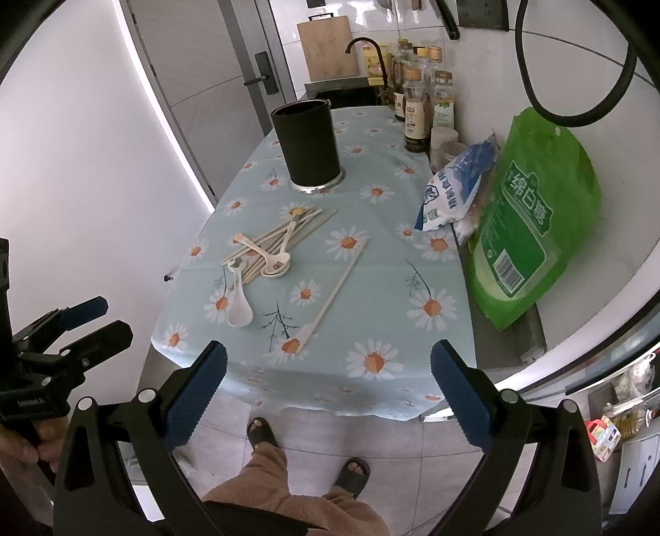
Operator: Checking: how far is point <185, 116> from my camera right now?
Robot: Around 1.264 m.
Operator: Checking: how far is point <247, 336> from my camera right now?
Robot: Around 0.314 m.
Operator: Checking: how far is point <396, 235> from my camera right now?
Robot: Around 0.372 m.
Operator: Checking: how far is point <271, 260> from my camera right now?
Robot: Around 0.373 m.
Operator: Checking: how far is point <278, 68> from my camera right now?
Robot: Around 1.026 m.
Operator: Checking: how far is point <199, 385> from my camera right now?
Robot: Around 0.081 m.
